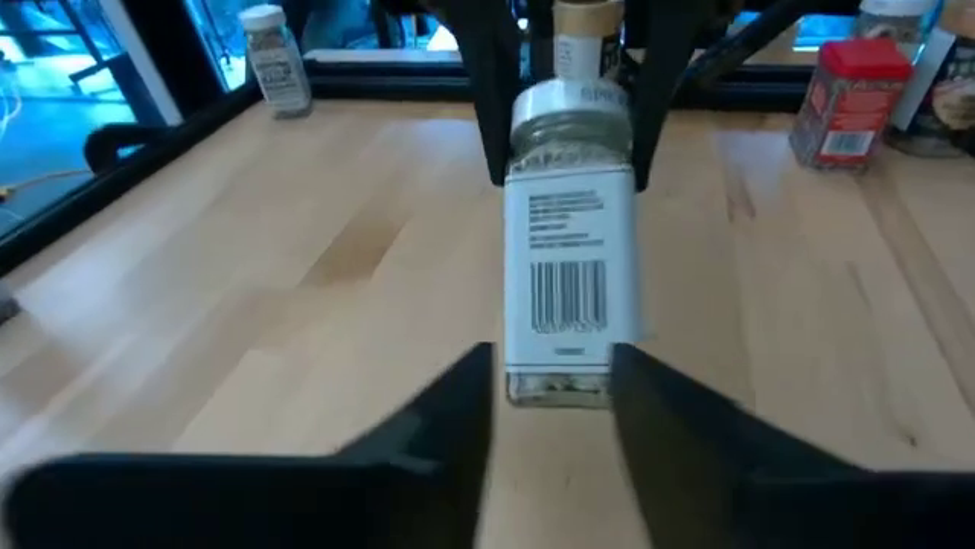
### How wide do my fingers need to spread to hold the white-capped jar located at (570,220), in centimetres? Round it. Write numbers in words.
Four centimetres

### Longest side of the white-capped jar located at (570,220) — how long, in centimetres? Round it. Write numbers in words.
Ten centimetres

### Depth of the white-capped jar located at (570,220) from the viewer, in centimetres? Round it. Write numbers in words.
Fifteen centimetres

